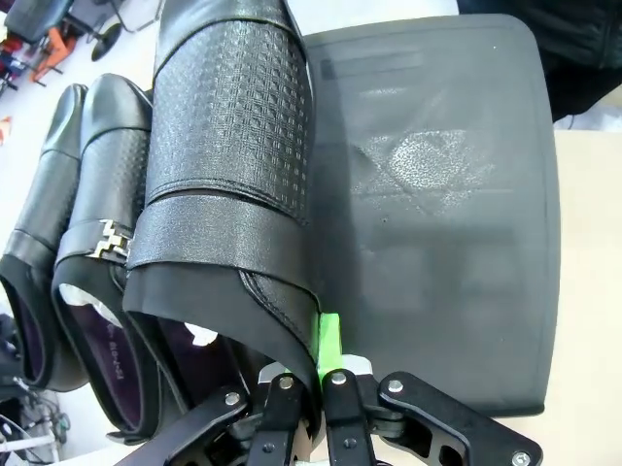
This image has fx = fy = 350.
| depth to the shoe seen at (228, 194) | 10.7 centimetres. |
| the surface at (555, 360) distance from lens | 22.6 centimetres. |
| the surface at (491, 352) distance to camera | 18.7 centimetres. |
| measured distance the shoe seen at (228, 194) to the surface at (28, 223) | 21.7 centimetres. |
| the surface at (51, 379) or the surface at (529, 362) in front | The surface at (529, 362). |
| deeper object, the surface at (359, 390) vs the surface at (428, 341) | The surface at (428, 341). |
